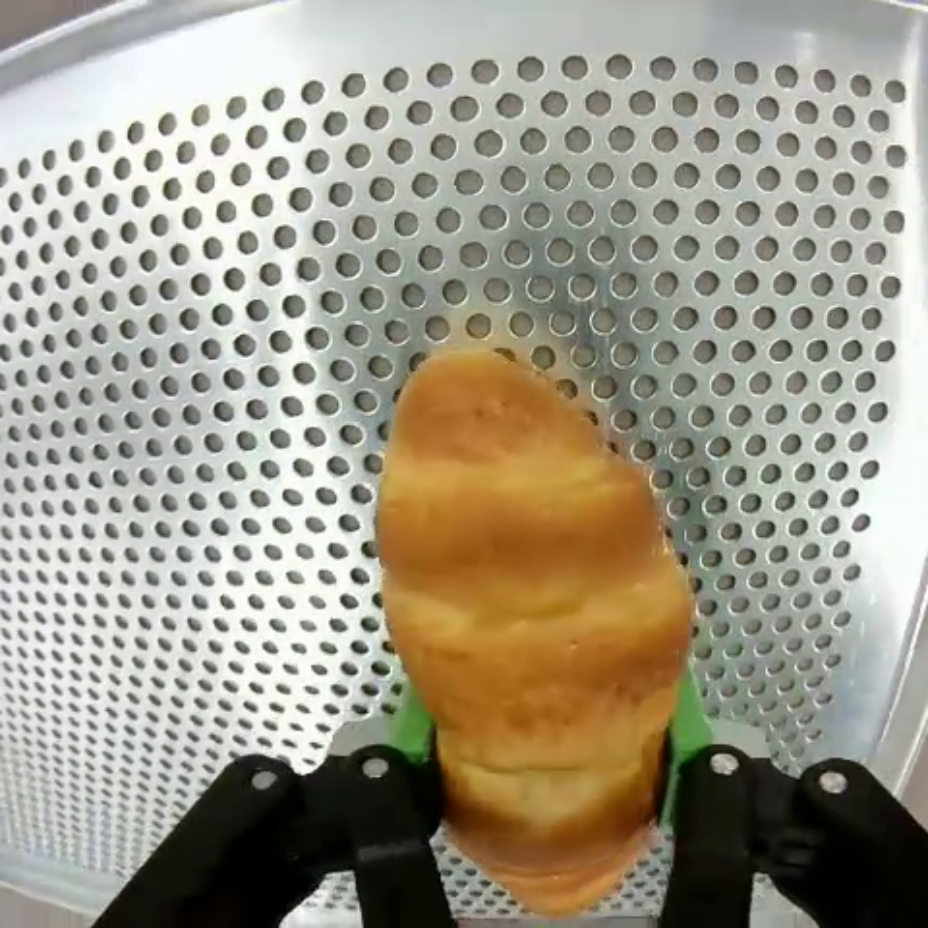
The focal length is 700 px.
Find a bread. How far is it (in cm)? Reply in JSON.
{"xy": [534, 580], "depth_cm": 10.1}
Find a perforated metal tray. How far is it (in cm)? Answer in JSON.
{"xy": [745, 217], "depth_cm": 12.7}
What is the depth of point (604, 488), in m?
0.105
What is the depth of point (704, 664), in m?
0.170
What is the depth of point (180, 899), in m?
0.069
